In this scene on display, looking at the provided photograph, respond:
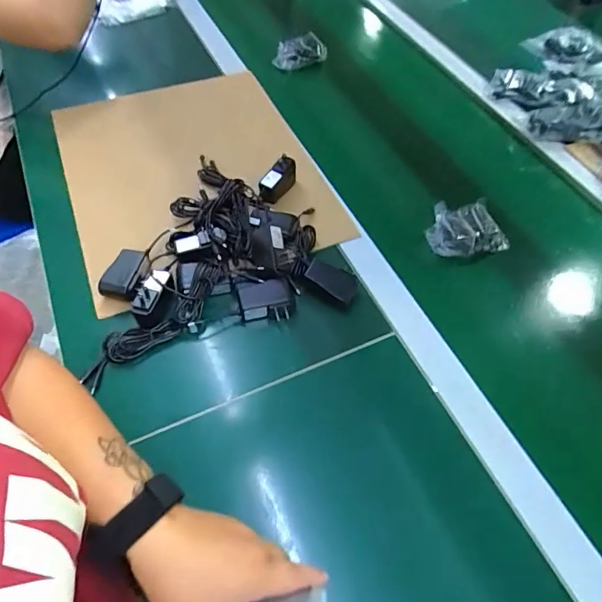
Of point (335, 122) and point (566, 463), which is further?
point (335, 122)

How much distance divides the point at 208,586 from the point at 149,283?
14.61 inches

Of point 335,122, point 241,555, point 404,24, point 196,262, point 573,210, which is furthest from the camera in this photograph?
point 335,122

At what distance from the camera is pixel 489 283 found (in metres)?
0.988

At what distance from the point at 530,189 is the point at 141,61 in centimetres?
99.3

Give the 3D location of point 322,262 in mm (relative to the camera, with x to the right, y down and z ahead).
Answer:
(30, -53, 617)

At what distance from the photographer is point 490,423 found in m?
0.524

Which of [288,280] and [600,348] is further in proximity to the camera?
[600,348]

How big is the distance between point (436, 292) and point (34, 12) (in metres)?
0.951

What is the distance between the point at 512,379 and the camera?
112.4 cm

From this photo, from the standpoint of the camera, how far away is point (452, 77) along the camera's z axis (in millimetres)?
928

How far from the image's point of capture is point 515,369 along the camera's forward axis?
3.658 feet

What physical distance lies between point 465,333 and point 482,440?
61.9 cm

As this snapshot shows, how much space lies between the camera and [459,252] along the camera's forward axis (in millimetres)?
648

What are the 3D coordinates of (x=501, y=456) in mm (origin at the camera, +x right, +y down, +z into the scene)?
(226, 176, 504)

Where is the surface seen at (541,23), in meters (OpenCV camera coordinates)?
(0.629, -0.727, 1.167)

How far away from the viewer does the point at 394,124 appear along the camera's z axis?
1.187 metres

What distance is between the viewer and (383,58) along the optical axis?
1111 mm

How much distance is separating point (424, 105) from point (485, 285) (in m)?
0.457

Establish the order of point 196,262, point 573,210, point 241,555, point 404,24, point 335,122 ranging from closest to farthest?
point 241,555, point 196,262, point 573,210, point 404,24, point 335,122

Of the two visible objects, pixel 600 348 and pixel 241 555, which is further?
pixel 600 348

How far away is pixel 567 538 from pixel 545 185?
23.16 inches

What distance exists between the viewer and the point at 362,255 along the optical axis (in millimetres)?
645
